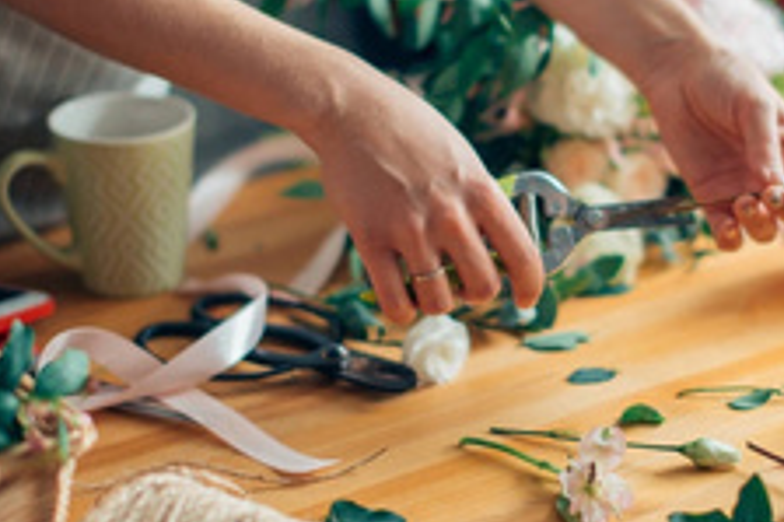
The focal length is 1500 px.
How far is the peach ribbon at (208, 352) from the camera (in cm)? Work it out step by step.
Endpoints: (274, 136), (276, 472)
Physical size ≈ 23.0 cm
Size in the image = √((276 − 274)² + (472 − 136)²) = 336 px
Depth = focal length × physical size ÷ size in the image = 1500 × 23.0 ÷ 336 = 102.7 cm
